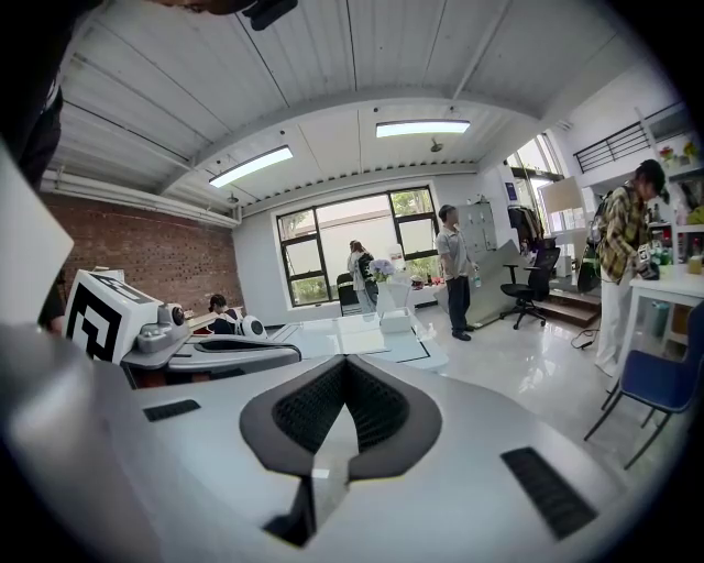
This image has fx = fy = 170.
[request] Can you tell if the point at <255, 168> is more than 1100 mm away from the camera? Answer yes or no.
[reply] Yes
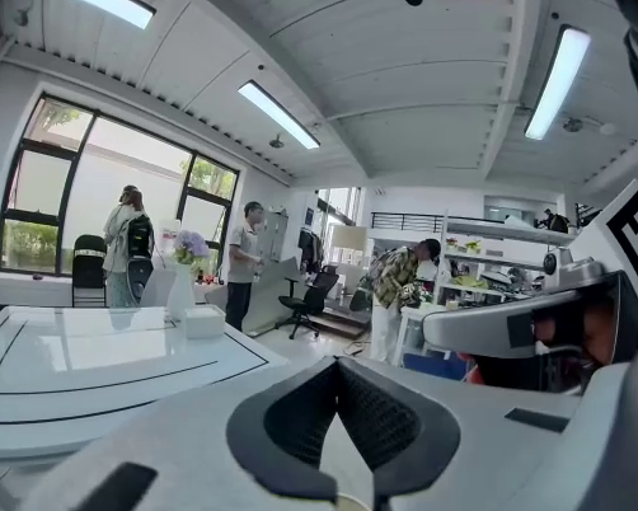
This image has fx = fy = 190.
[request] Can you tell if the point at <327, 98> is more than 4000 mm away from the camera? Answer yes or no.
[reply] No
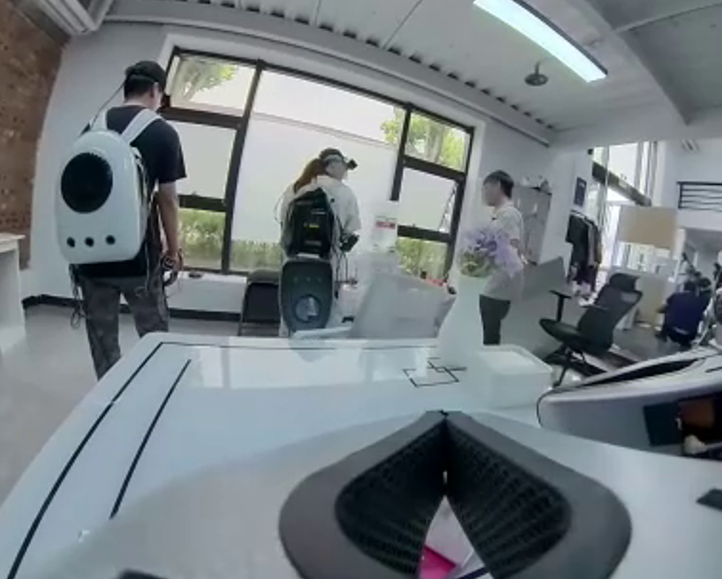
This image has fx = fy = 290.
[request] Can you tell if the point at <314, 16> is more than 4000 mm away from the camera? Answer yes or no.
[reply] No
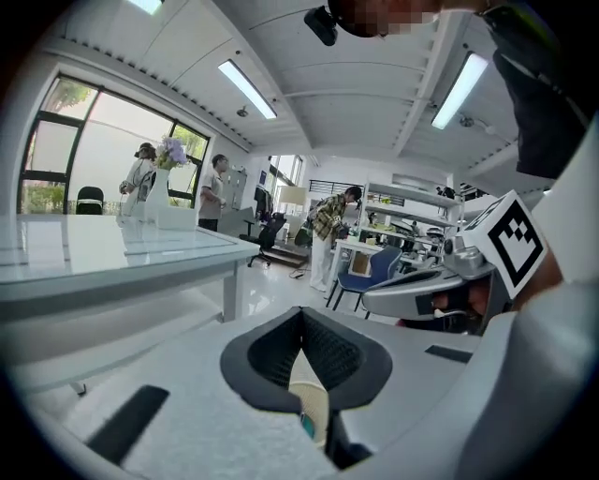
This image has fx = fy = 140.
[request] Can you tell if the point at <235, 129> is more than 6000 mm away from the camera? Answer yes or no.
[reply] No
